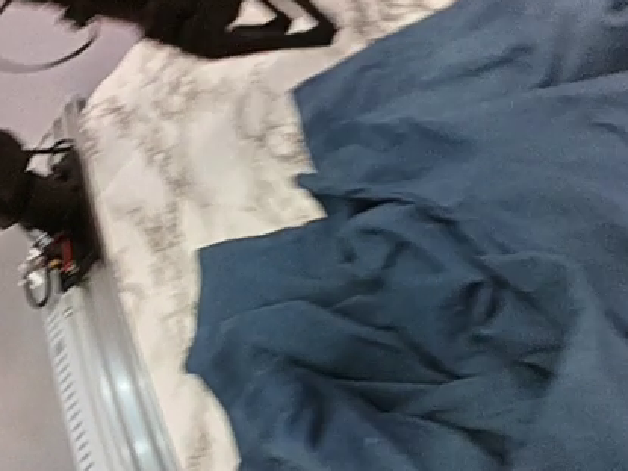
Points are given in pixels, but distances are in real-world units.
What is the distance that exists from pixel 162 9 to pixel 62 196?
0.360m

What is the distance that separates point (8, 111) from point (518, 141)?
0.692 metres

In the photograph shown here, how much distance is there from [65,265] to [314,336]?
0.333 meters

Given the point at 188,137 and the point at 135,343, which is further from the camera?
the point at 188,137

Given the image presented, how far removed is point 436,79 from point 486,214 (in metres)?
0.131

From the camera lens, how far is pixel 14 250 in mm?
631

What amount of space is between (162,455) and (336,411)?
0.638ft

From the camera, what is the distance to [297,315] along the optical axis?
0.959 ft

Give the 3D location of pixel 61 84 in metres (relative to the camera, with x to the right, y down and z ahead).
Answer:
(-0.355, -0.218, 0.659)

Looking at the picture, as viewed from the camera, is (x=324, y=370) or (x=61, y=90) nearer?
(x=324, y=370)

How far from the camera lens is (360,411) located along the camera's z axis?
0.758 feet

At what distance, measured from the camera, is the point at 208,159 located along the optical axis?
0.433m

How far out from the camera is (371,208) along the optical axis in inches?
10.78

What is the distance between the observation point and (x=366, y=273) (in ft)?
0.860

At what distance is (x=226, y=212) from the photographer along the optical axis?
397 millimetres

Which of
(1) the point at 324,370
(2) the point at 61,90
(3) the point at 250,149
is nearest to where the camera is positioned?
(1) the point at 324,370

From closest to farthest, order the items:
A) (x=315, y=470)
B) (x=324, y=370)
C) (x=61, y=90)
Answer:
1. (x=315, y=470)
2. (x=324, y=370)
3. (x=61, y=90)

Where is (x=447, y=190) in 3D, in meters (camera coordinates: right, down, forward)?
(0.066, -0.023, 0.253)

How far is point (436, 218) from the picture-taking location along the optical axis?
0.241 metres

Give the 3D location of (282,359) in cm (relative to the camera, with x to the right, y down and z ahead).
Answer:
(-1.8, 7.0, 29.0)

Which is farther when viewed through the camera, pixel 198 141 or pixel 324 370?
pixel 198 141

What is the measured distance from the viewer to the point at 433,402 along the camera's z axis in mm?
243

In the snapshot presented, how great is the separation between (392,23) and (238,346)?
25.5 centimetres
